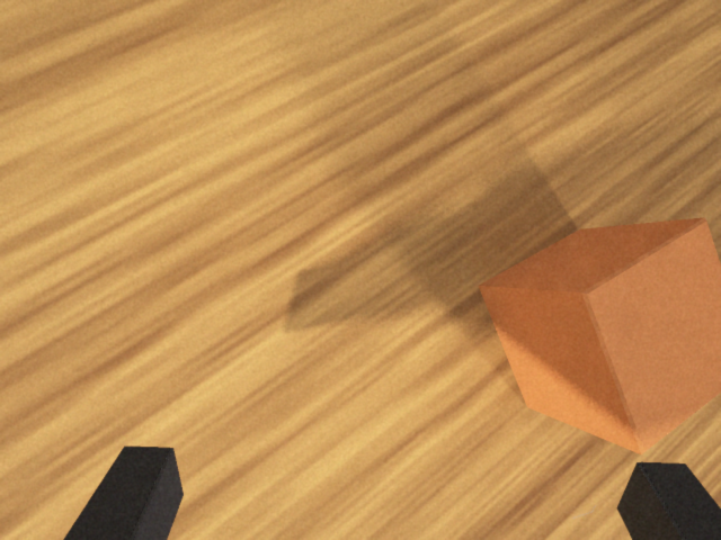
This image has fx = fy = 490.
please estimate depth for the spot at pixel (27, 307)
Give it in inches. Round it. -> It's 5 in away.
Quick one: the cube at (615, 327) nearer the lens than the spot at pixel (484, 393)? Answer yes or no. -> Yes.
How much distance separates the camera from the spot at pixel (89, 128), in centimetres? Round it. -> Roughly 13 cm from the viewpoint.
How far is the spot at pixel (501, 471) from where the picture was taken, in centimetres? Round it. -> About 17 cm.
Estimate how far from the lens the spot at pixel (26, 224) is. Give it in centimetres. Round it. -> The depth is 12 cm.
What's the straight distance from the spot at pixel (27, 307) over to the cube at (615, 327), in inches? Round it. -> Roughly 6 in.
